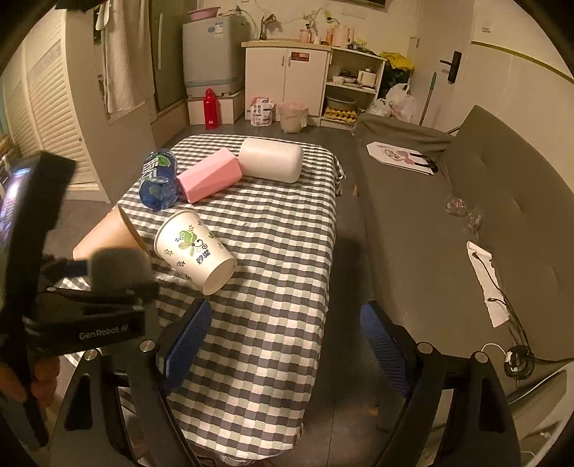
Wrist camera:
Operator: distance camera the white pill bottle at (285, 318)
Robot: The camera can't see the white pill bottle from here.
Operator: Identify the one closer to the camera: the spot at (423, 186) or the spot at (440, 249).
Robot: the spot at (440, 249)
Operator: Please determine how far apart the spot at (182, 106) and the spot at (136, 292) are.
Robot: 2.142 m
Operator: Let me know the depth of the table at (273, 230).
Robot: 0.309 m
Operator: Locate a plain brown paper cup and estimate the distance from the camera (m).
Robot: (108, 235), 0.191 m
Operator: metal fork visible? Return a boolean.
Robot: false
